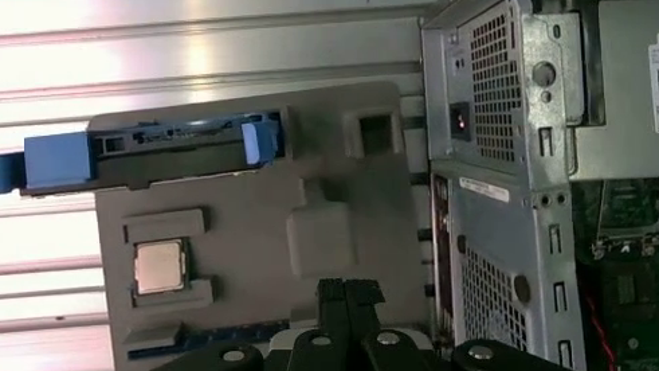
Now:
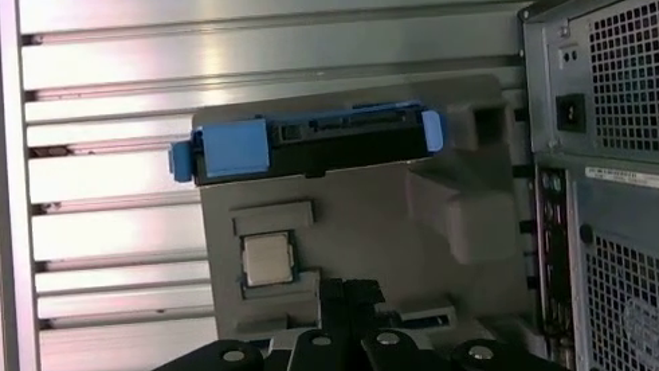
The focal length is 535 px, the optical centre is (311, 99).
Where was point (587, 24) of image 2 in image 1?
[469, 32]
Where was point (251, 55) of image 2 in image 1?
[154, 62]
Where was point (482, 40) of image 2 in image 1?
[382, 47]
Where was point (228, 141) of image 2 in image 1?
[49, 154]
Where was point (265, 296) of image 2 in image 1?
[156, 304]
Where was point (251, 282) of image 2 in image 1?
[142, 290]
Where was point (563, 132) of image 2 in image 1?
[455, 140]
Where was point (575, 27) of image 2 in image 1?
[461, 34]
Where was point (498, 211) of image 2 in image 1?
[332, 224]
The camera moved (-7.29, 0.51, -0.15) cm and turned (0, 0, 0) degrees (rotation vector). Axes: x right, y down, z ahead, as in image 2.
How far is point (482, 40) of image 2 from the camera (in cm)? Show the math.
In image 1: (382, 47)
Lens distortion: small
Corrected for the turn = (382, 47) rotated by (0, 0, 0) degrees = (382, 47)
Disparity in x = 382 - 482 = -100 px
Pixels from centre = 382 - 311 = 71 px
Depth = (focal length × move right - pixels from centre × move ahead) / disparity = (535 × (-7.29) - 71 × (-0.15)) / (-100) = (-3900.15 - (-10.65)) / (-100) = -3889.5 / (-100) = 38.9 cm
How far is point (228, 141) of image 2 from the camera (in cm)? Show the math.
In image 1: (49, 154)
Lens distortion: small
Corrected for the turn = (49, 154) rotated by (0, 0, 0) degrees = (49, 154)
Disparity in x = 49 - 228 = -179 px
Pixels from centre = 49 - 311 = -262 px
Depth = (focal length × move right - pixels from centre × move ahead) / disparity = (535 × (-7.29) - (-262) × (-0.15)) / (-179) = (-3900.15 - 39.3) / (-179) = -3939.45 / (-179) = 22.0 cm
